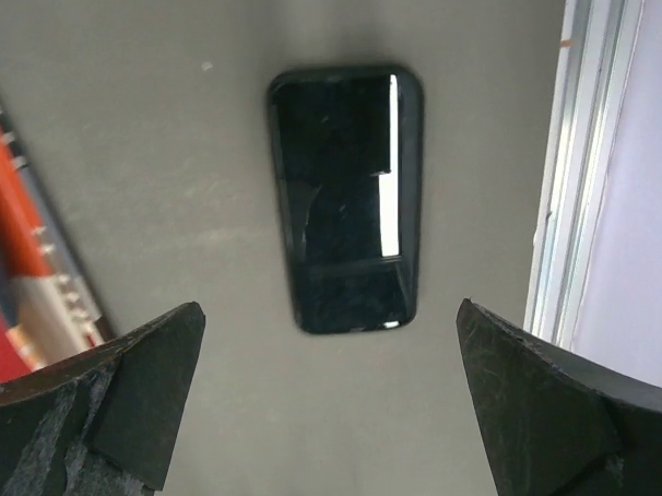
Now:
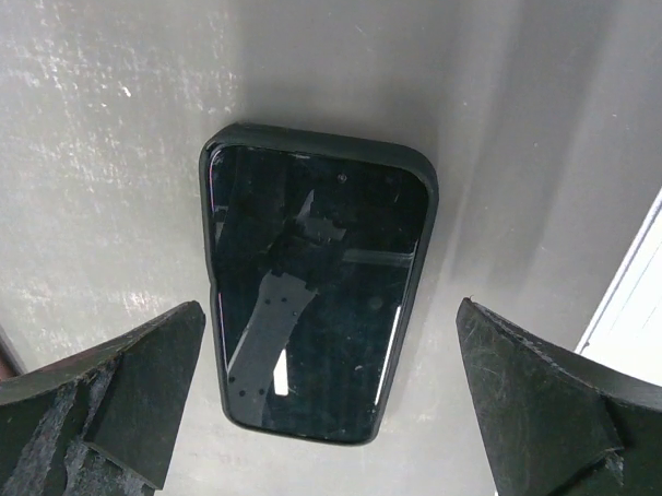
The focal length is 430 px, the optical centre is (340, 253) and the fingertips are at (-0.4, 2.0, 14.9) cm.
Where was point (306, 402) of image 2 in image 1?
[358, 294]
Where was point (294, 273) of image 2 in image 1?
[335, 177]
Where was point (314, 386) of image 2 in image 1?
[360, 281]
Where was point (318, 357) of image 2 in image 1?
[361, 246]
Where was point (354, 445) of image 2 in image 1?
[401, 326]
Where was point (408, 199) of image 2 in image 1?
[406, 96]
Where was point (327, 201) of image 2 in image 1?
[353, 110]
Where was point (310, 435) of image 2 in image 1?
[364, 327]
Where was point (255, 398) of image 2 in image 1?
[316, 300]
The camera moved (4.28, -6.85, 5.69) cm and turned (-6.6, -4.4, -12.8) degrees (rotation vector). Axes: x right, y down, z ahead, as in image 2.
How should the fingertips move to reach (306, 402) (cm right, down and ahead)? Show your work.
Same point in image 1: (358, 294)
Lens distortion: small
Corrected for the turn = (358, 294) rotated by (6.6, 4.4, 12.8) degrees = (387, 251)
Disparity in y = 251 - 402 = -151 px
Pixels from centre = 251 - 253 = -2 px
Depth = (focal length * move down - pixels from centre * move ahead) / disparity = (430 * (-6.85) - (-2) * 5.69) / (-151) = (-2945.5 - (-11.38)) / (-151) = -2934.12 / (-151) = 19.4 cm
Right of the camera = (x - centre x) * depth / focal length = (306 - 340) * 19.4 / 430 = -1.5 cm
Down from the camera = (y - centre y) * depth / focal length = (402 - 253) * 19.4 / 430 = 6.7 cm
Offset = (right, down, depth) - fingertips = (-1.5, 6.7, 19.4) - (-0.4, 2.0, 14.9) = (-1.1, 4.7, 4.5) cm
Between the fingers? no
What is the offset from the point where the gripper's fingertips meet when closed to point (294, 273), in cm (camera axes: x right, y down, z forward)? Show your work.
Same point in image 1: (335, 177)
Lens distortion: small
Corrected for the turn = (335, 177) rotated by (6.6, 4.4, 12.8) degrees = (391, 129)
Disparity in y = 129 - 273 = -144 px
Pixels from centre = 129 - 253 = -124 px
Depth = (focal length * move down - pixels from centre * move ahead) / disparity = (430 * (-6.85) - (-124) * 5.69) / (-144) = (-2945.5 - (-705.56)) / (-144) = -2239.94 / (-144) = 15.6 cm
Right of the camera = (x - centre x) * depth / focal length = (294 - 340) * 15.6 / 430 = -1.7 cm
Down from the camera = (y - centre y) * depth / focal length = (273 - 253) * 15.6 / 430 = 0.7 cm
Offset = (right, down, depth) - fingertips = (-1.7, 0.7, 15.6) - (-0.4, 2.0, 14.9) = (-1.3, -1.3, 0.7) cm
Between the fingers? maybe
